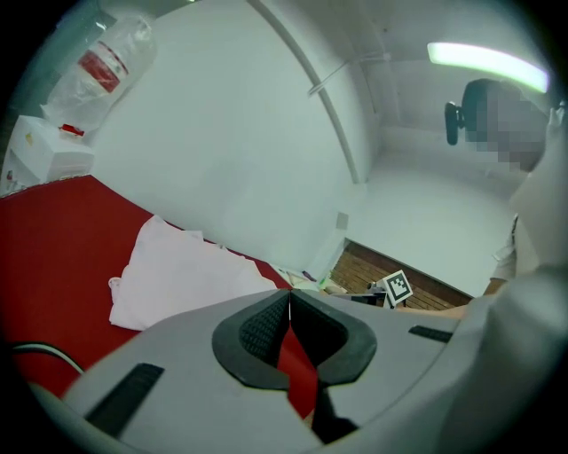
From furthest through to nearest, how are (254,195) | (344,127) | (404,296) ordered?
(344,127) → (254,195) → (404,296)

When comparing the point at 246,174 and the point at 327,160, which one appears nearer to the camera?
the point at 246,174

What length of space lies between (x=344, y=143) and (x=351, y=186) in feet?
1.949

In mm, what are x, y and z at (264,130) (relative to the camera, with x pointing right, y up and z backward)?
(-135, 556, -691)

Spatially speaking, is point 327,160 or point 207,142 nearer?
point 207,142

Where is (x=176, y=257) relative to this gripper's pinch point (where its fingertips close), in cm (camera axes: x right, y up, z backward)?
(-35.2, -4.8, -22.7)

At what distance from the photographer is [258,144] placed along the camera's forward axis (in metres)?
0.700

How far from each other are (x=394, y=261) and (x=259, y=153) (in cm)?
170.9

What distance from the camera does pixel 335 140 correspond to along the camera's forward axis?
111.2 cm

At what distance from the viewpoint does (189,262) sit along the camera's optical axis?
1.215ft

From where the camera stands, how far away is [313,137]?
94.5 centimetres

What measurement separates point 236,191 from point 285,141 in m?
0.466

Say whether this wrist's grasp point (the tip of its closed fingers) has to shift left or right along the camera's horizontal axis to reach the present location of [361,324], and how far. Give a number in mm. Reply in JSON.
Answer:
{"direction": "right", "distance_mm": 30}

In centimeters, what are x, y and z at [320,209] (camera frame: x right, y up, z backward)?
(33.3, 15.1, -132.0)

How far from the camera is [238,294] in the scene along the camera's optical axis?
15.15 inches

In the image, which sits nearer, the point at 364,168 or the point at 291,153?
the point at 291,153

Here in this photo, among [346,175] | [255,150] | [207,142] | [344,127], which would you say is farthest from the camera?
[346,175]

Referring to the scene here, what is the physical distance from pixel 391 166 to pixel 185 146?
232.0cm

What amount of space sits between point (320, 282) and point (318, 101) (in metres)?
1.727

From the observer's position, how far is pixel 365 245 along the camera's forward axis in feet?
4.626

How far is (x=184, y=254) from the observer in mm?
382

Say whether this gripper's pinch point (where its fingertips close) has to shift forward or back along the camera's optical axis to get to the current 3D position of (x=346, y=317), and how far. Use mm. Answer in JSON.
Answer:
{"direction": "back", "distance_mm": 48}

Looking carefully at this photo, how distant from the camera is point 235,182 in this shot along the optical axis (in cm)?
69.6

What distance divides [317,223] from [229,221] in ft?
2.894

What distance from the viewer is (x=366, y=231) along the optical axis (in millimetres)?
1460

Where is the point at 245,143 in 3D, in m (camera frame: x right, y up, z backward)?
(-0.232, 0.449, -0.651)

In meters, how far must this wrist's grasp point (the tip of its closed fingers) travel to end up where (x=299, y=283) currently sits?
0.979
